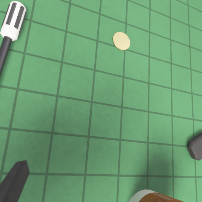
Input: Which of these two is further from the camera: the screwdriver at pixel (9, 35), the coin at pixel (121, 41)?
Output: The coin.
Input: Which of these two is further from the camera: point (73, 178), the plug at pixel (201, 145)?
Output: The plug at pixel (201, 145).
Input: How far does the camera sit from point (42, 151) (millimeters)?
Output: Approx. 186mm.
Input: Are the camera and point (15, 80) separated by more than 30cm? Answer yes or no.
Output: No.
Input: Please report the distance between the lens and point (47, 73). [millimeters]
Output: Approx. 203mm.
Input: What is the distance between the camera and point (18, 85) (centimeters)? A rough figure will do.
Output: Approx. 19cm.
